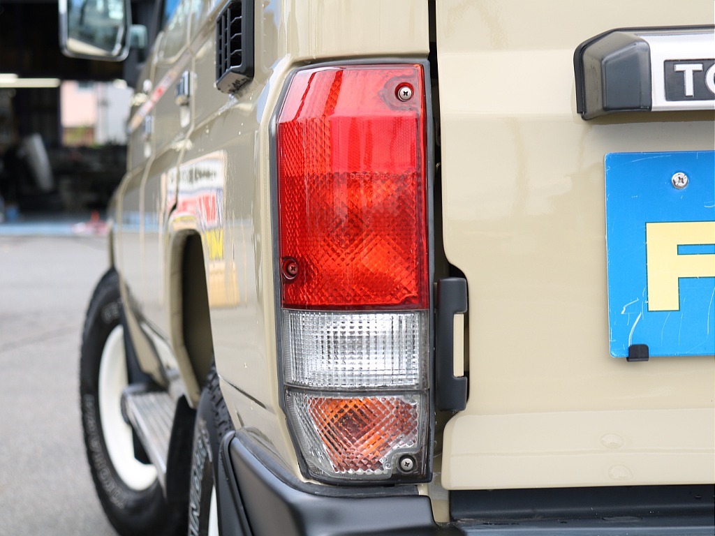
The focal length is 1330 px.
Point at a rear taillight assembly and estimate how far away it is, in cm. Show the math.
Position in the image: (355, 269)
Edges: (350, 66), (361, 478)
Apparent size = √((361 - 350)² + (478 - 66)²) = 412 px
Real size ≈ 36.9 cm
Depth = focal length · real size / apparent size = 1330 · 36.9 / 412 = 119.1 cm
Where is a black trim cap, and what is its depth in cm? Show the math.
Position in the image: (613, 75)
Edges: (595, 116), (630, 32)
Apparent size = √((630 - 595)² + (116 - 32)²) = 91 px
Real size ≈ 7.9 cm
Depth = focal length · real size / apparent size = 1330 · 7.9 / 91 = 115.5 cm
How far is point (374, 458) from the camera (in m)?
1.197
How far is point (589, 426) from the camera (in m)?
1.216
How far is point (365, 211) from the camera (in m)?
1.192
